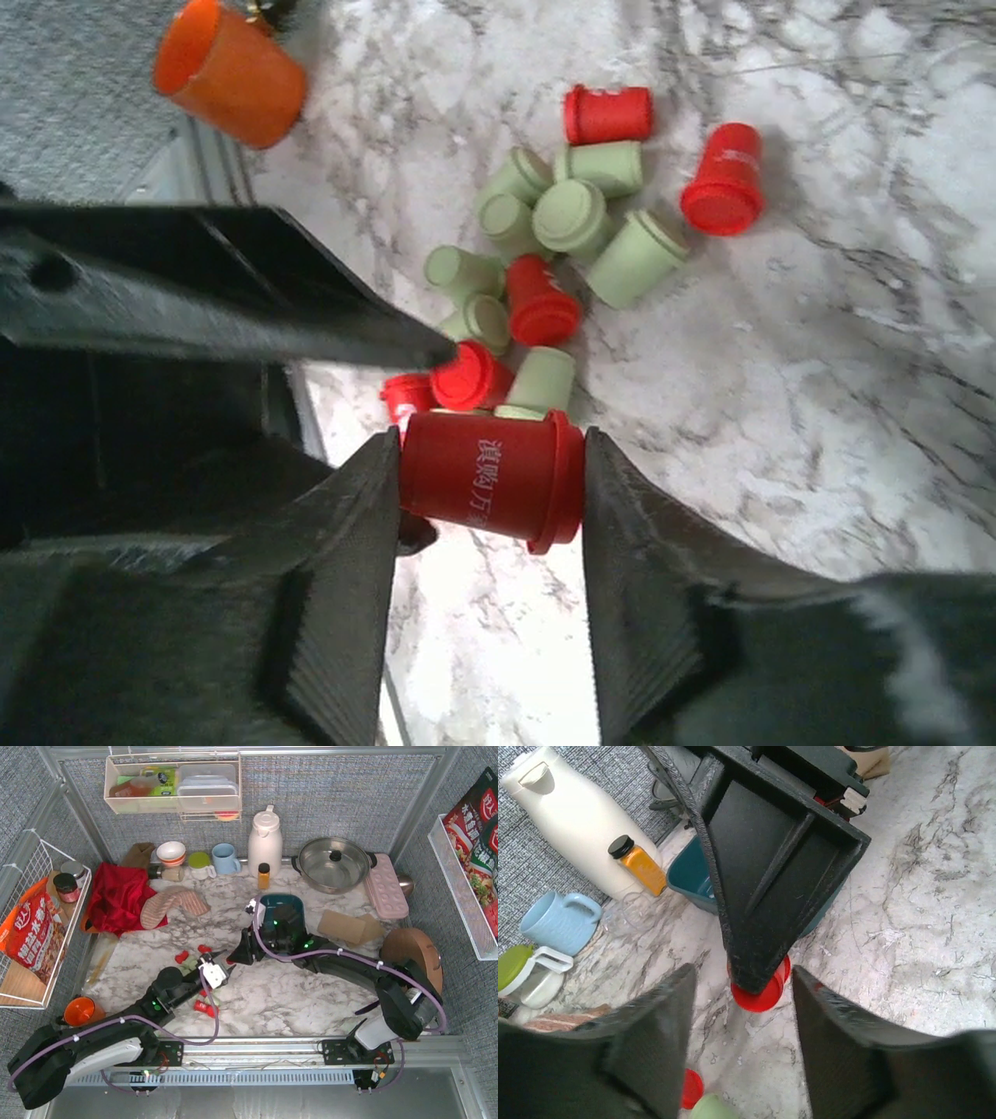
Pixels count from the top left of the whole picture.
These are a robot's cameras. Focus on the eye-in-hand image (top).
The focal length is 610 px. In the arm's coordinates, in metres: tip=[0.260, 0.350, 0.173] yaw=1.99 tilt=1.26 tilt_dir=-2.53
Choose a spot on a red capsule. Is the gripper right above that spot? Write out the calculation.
Red capsule: at (482, 480)
Going straight down, the gripper lands at: (477, 449)
Gap right in the image ~ 0.007 m
Gap up in the image ~ -0.009 m
Image right, in the arm's axes = (cos(yaw), sin(yaw)) = (cos(1.99), sin(1.99)) = (-0.407, 0.913)
Image up, in the arm's axes = (-sin(yaw), cos(yaw)) = (-0.913, -0.407)
Move = gap right * image right + gap up * image up = 0.007 * (-0.407, 0.913) + (-0.009) * (-0.913, -0.407) = (0.005, 0.010) m
Target = tip + move = (0.260, 0.350) + (0.005, 0.010) = (0.265, 0.360) m
Length of the move = sqrt(0.005**2 + 0.010**2) = 0.011 m
Lined up (within 0.02 m)? 0.011 < 0.02, so yes
